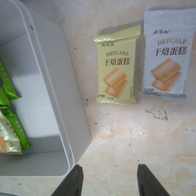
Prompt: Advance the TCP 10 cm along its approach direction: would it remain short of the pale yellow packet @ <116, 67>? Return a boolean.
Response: false

